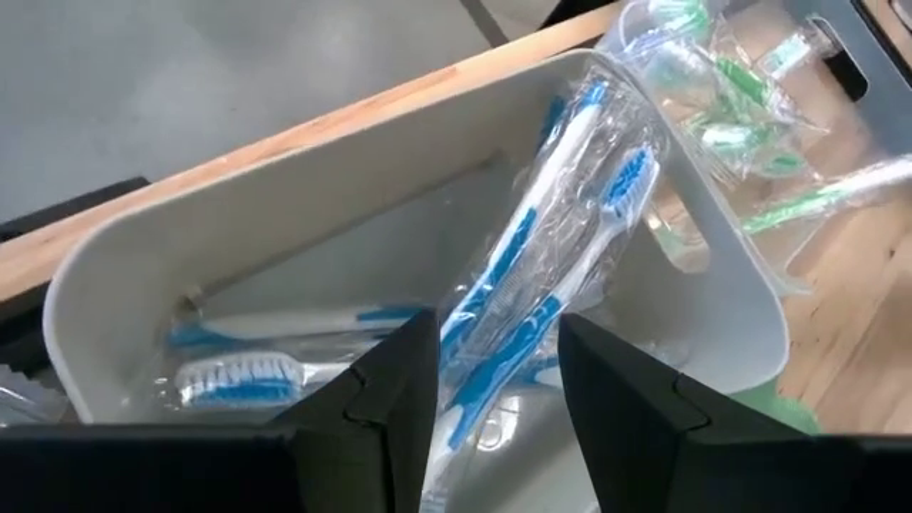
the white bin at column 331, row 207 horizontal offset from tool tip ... Left by 0.055 metres.
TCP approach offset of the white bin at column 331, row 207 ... 0.061 metres.
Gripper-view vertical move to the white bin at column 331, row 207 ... Up.
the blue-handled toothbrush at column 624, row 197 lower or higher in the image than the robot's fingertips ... Higher.
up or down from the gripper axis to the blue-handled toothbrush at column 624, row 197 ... Up.
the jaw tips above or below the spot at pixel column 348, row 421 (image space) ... Above.
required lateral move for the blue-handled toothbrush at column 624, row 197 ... Right.
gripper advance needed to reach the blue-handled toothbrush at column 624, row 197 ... 0.066 metres.
